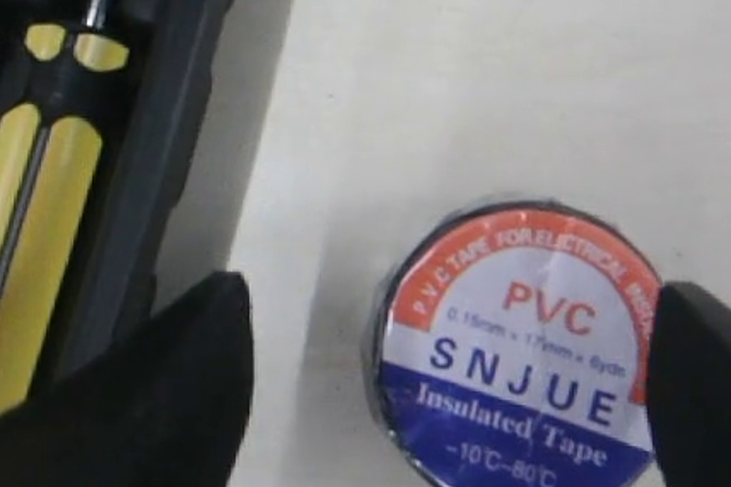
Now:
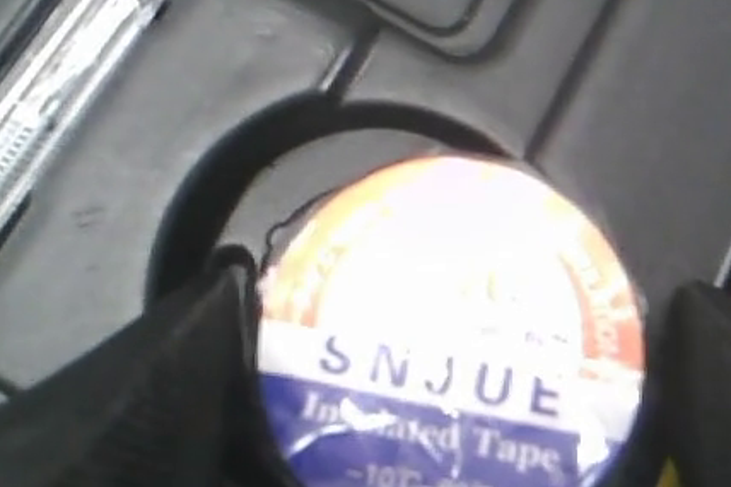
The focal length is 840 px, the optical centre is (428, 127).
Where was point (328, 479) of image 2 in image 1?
moved
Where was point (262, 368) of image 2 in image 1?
moved
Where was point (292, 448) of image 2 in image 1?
moved
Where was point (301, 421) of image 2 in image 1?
moved
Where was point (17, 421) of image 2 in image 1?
on the gripper
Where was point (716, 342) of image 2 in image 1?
on the gripper
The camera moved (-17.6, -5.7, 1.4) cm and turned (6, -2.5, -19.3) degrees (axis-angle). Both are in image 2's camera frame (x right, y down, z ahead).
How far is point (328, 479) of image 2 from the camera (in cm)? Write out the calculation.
Same point in image 1: it moved, so can't triangulate
Depth by eye: about 9.1 cm
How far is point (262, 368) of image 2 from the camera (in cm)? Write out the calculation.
Same point in image 1: it moved, so can't triangulate
Depth by eye: about 9.4 cm
